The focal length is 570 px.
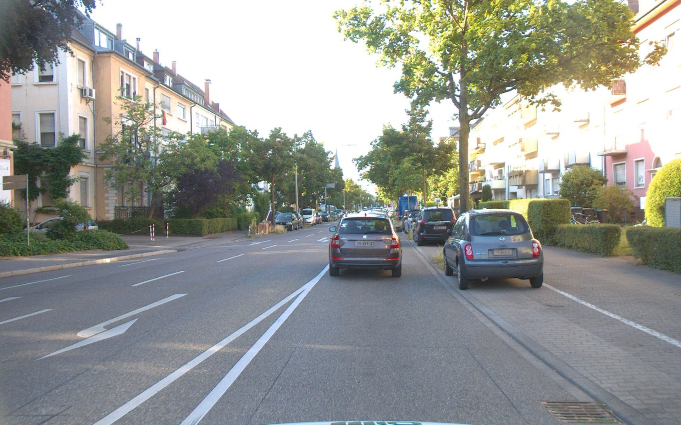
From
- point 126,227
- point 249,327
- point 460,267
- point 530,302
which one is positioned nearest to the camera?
point 249,327

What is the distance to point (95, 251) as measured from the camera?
2488 centimetres

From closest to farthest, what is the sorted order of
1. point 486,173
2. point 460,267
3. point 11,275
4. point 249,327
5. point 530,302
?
point 249,327 < point 530,302 < point 460,267 < point 11,275 < point 486,173

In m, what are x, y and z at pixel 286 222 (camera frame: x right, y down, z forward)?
(-5.06, 1.06, 48.76)

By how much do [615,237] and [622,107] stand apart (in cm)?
1888

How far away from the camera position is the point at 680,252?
41.0 feet

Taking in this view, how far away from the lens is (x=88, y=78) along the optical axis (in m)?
37.9

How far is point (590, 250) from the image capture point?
1842 cm

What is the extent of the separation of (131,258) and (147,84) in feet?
89.5

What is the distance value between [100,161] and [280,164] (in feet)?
41.1

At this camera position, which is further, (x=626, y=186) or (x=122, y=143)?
(x=122, y=143)

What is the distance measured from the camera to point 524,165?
165 ft

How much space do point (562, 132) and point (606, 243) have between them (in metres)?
29.0

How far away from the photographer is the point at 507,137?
61.8 metres

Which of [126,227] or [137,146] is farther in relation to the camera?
[137,146]

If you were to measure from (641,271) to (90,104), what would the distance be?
3556 centimetres

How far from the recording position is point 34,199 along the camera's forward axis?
117 ft

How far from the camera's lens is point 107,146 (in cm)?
3722

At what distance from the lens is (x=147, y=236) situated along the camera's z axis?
37.9 meters

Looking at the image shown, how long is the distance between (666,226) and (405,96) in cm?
952

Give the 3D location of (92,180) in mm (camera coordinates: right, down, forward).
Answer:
(-16953, -1831, 38260)

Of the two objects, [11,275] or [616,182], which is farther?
[616,182]

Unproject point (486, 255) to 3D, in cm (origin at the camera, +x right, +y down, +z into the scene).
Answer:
(271, 86, 1104)
